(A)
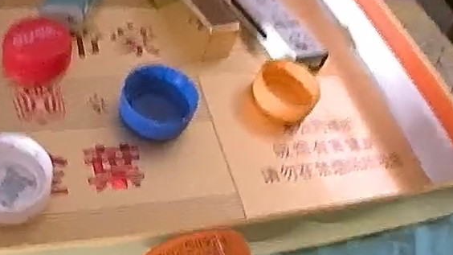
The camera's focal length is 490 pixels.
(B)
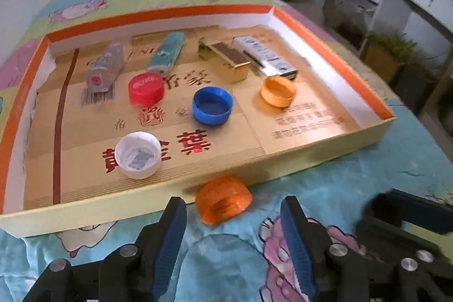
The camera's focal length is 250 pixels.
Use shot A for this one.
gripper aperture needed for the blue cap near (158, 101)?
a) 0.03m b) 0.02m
a
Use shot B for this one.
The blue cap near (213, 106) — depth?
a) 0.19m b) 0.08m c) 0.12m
a
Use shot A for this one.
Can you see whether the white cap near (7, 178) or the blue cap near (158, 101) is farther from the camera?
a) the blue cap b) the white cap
a
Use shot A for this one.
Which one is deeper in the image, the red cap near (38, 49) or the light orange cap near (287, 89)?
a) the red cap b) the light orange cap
b
